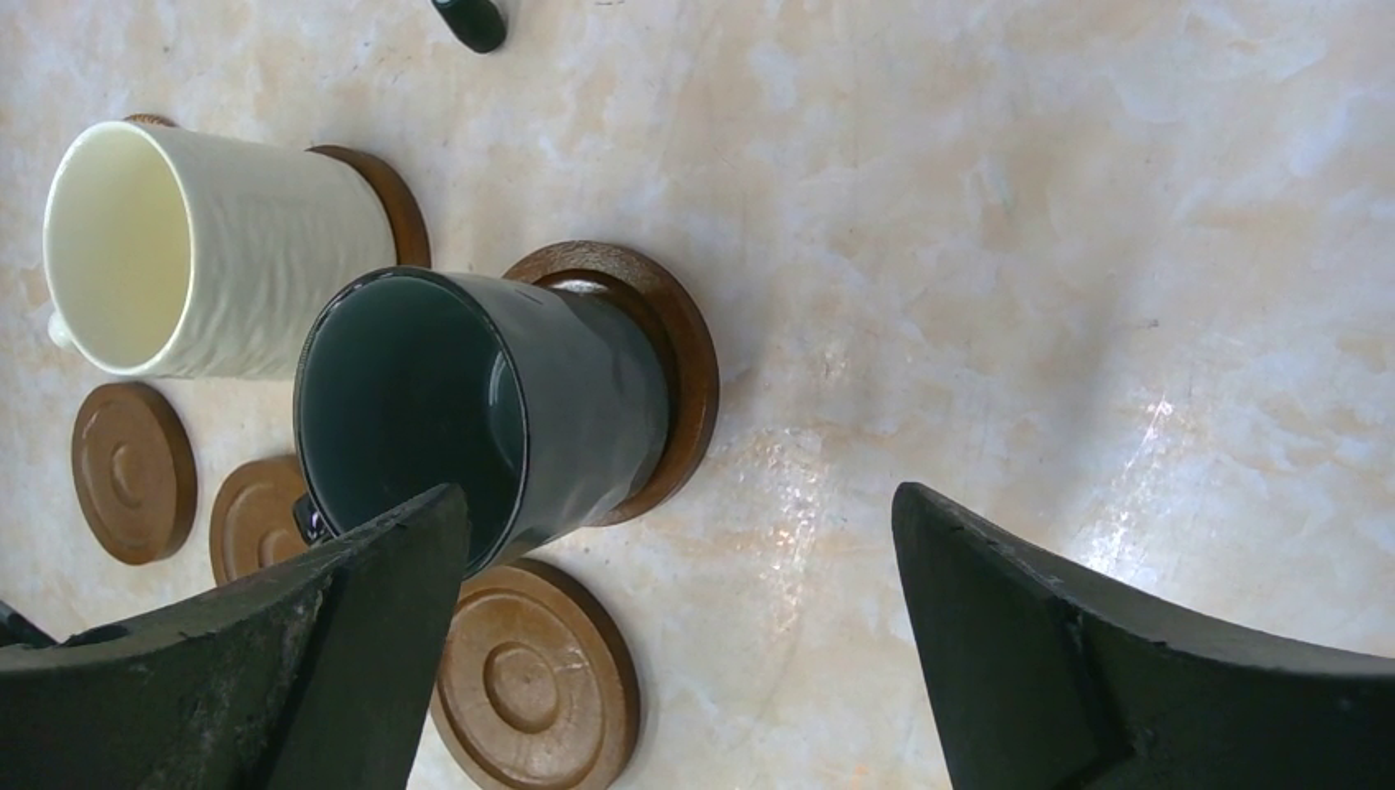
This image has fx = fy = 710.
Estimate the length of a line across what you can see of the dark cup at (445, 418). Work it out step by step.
Physical size ~ 11.5 cm
Opposite edges: (296, 389), (657, 460)
Size in pixels = sqrt((657 - 296)**2 + (460 - 389)**2) = 368 px
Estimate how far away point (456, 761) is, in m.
0.321
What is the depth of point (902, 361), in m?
0.232
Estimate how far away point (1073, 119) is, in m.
0.205
